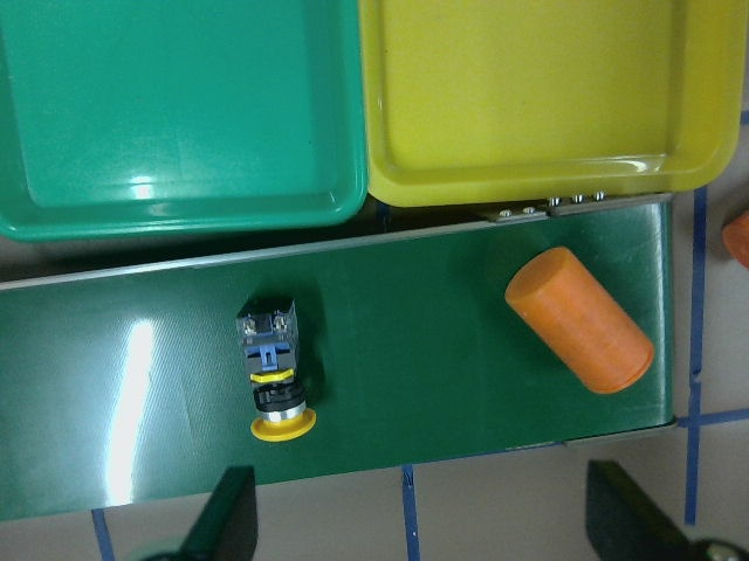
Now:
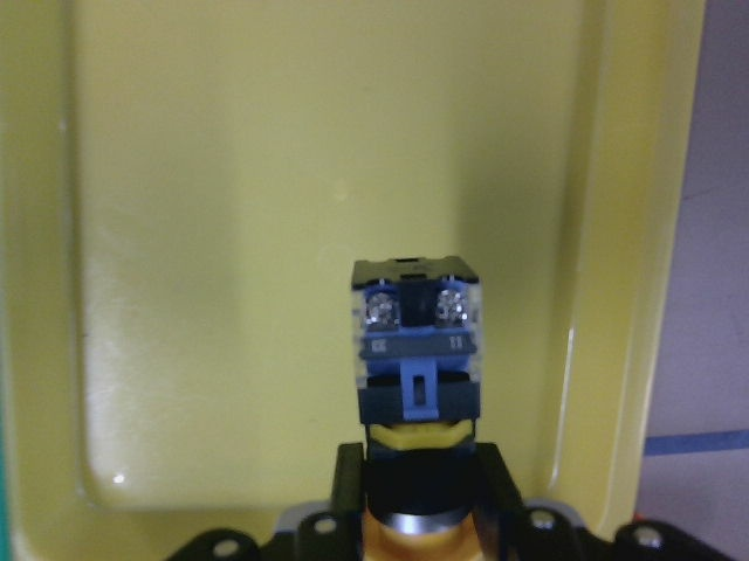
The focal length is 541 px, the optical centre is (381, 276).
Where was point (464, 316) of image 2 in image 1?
moved
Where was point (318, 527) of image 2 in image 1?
on the gripper
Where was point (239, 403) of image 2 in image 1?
[520, 77]
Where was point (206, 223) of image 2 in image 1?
out of view
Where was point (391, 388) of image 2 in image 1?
moved
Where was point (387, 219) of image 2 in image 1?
out of view
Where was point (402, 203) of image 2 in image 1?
out of view
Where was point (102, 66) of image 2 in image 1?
out of view
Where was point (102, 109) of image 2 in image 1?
out of view
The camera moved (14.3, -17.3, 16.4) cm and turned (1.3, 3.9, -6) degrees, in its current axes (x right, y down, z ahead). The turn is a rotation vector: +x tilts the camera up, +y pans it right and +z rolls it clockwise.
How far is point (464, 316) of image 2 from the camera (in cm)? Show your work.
Same point in image 1: it moved, so can't triangulate
Estimated depth ≈ 13.4 cm
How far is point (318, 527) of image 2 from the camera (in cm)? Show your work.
Same point in image 1: it moves with the camera, so can't triangulate
Estimated depth ≈ 11.2 cm
